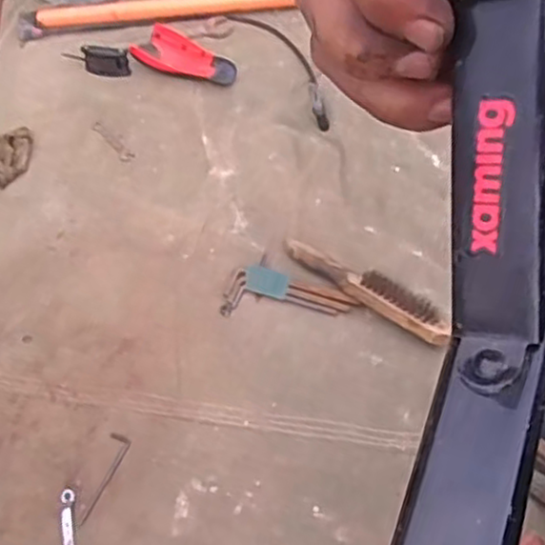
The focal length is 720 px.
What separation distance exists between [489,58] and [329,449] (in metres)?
0.67

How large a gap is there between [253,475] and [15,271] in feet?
1.54

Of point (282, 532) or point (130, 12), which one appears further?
point (130, 12)

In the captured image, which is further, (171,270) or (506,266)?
(171,270)

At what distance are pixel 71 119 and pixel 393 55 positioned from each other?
3.693 feet

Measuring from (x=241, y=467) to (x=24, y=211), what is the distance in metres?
0.55

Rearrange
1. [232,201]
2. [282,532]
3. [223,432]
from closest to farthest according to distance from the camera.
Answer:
1. [282,532]
2. [223,432]
3. [232,201]

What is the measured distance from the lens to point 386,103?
0.756 ft

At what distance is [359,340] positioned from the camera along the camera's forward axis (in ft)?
2.96

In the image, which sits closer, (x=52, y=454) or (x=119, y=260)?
(x=52, y=454)

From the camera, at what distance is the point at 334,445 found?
817 millimetres

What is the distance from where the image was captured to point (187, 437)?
2.783 ft

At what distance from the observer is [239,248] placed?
1.02 m

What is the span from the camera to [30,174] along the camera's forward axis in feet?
3.80

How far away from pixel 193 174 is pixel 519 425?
959 mm

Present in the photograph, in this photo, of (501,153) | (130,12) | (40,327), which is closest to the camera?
(501,153)

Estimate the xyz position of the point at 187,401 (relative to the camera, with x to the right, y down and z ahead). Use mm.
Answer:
(-104, 158, 879)

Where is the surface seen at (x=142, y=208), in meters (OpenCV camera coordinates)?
(-0.194, -0.096, 1.084)

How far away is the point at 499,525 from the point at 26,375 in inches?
32.70

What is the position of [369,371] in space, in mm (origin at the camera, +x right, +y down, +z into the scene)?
(118, 120, 870)

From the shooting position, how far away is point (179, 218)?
3.490 feet

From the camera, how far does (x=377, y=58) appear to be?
0.687 ft

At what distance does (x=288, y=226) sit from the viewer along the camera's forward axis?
103.7 centimetres
